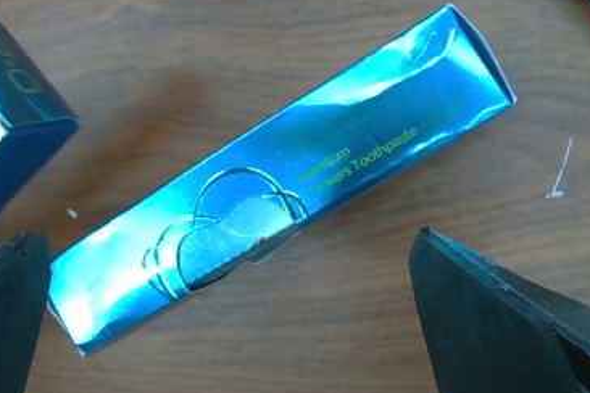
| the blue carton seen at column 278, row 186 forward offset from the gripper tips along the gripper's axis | 6 cm. |
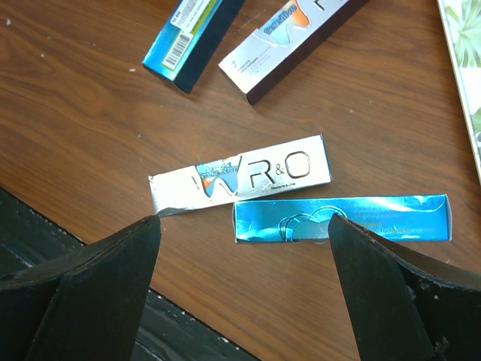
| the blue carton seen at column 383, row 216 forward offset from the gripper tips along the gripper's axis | 6 cm. |
